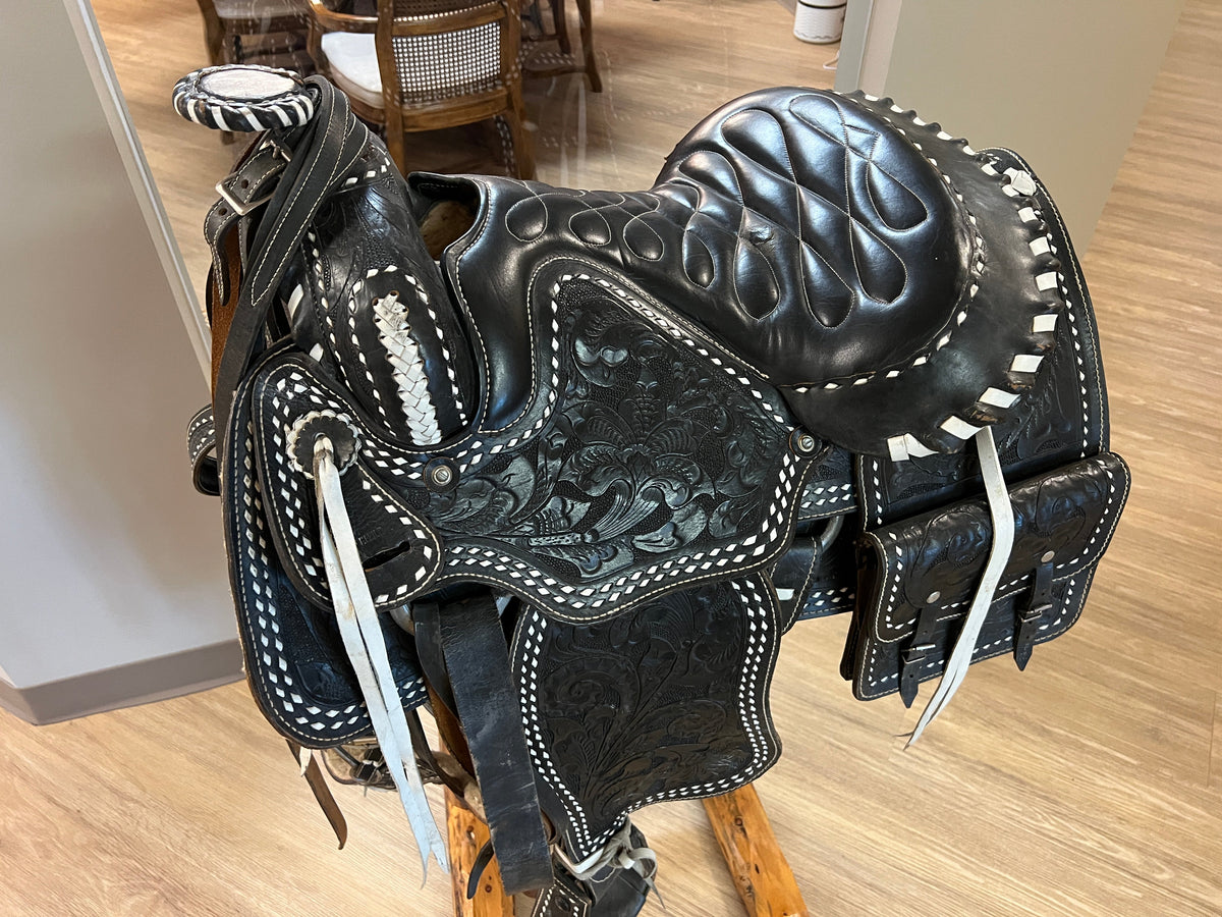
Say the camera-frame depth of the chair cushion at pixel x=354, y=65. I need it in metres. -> 2.255 metres
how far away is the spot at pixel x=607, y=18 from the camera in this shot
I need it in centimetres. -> 280.1 centimetres
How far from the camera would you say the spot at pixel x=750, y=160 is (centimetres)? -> 152.5 centimetres
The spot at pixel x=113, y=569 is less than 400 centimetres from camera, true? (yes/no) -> yes
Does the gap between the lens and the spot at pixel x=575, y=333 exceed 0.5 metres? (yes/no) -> yes
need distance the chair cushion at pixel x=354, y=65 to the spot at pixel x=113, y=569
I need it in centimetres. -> 126.2 centimetres
